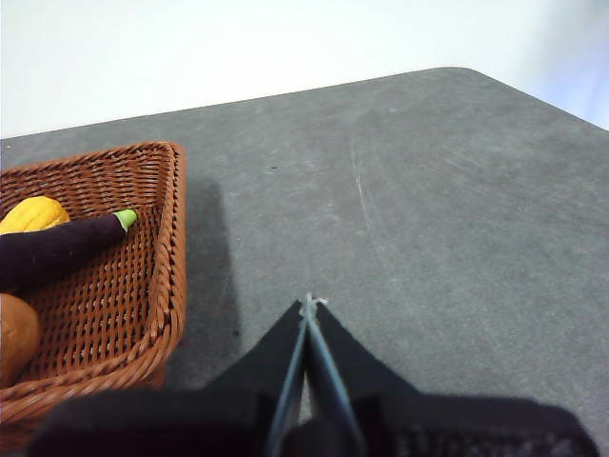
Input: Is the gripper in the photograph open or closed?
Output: It appears closed.
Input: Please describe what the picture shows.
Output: The picture shows a brown woven basket at the left holding a dark purple eggplant, a yellow item and a rounded brown item on a grey surface, with a dark gripper in the foreground.
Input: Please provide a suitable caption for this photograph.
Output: A woven basket of produce rests on a grey surface beside a robotic gripper.
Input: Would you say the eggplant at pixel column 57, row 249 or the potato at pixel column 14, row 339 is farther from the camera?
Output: eggplant
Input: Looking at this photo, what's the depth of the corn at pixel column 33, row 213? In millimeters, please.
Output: 337
